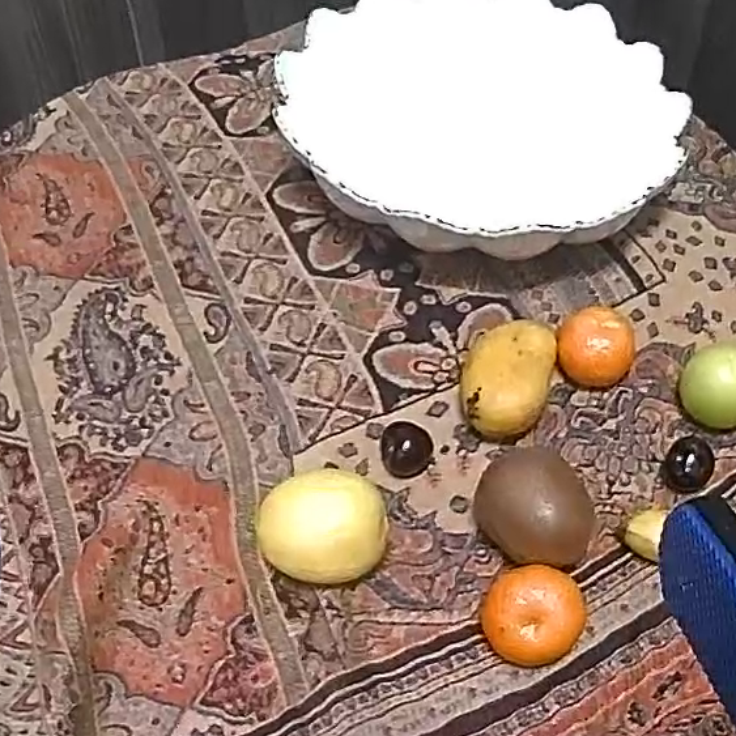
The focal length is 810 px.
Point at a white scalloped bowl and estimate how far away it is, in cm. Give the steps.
Location: (437, 113)
Opposite edges: (279, 94), (679, 137)
Span in the image = √((679 - 279)² + (137 - 94)²) = 402 px
True span ≈ 27.1 cm
Distance = focal length × true span / span in the image = 810 × 27.1 / 402 = 54.6 cm
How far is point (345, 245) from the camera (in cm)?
52.0
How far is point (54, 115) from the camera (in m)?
0.619
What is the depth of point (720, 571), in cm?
8.8
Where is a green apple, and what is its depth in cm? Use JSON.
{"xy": [719, 384], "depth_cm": 39.5}
